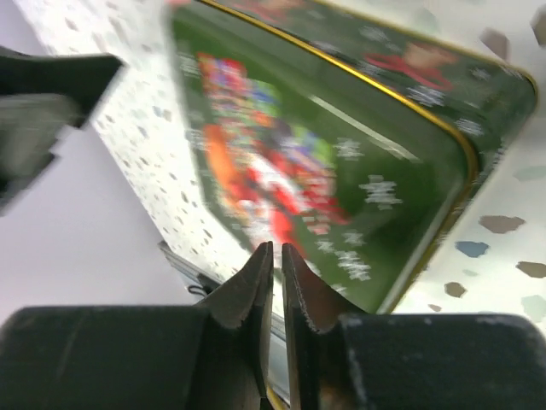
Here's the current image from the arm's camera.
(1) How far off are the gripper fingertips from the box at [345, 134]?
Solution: 5.9 cm
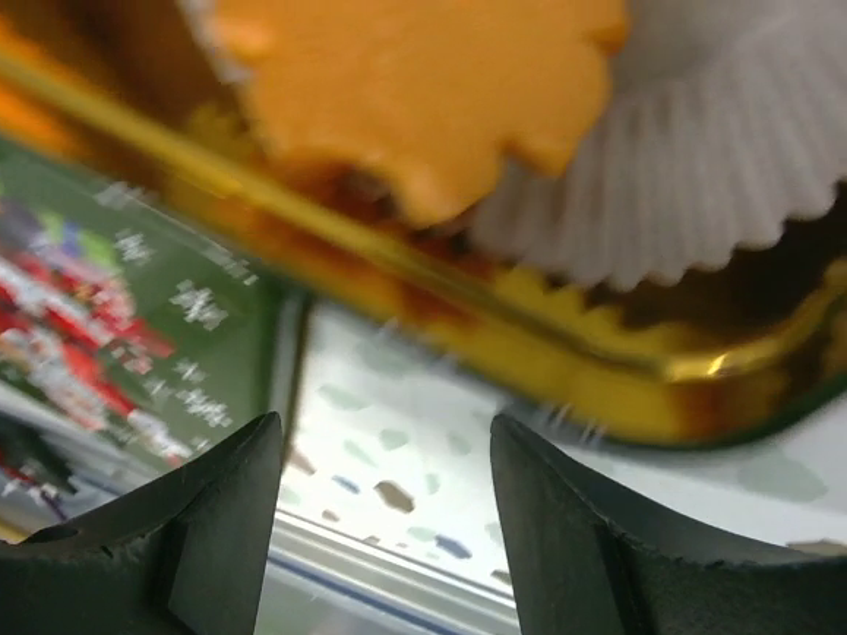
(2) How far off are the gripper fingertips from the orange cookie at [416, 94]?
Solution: 9.8 cm
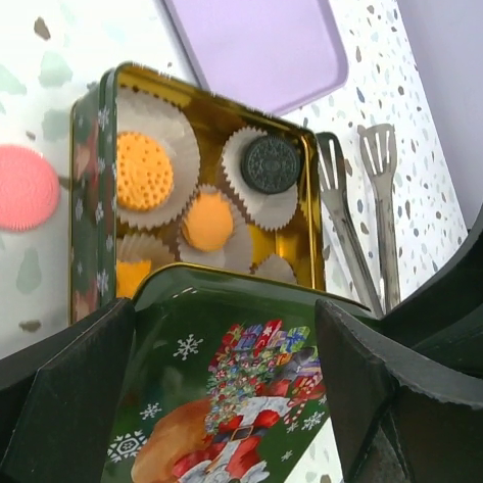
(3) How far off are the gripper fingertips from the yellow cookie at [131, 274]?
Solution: 10.0 cm
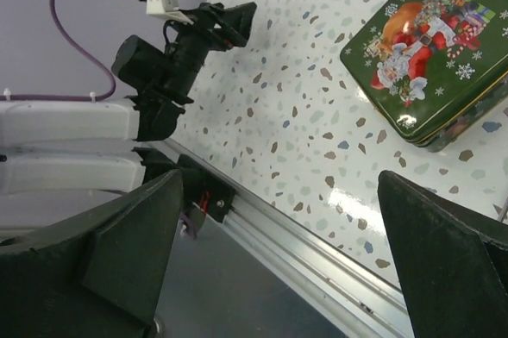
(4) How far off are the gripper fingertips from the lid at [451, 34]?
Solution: 30.6 cm
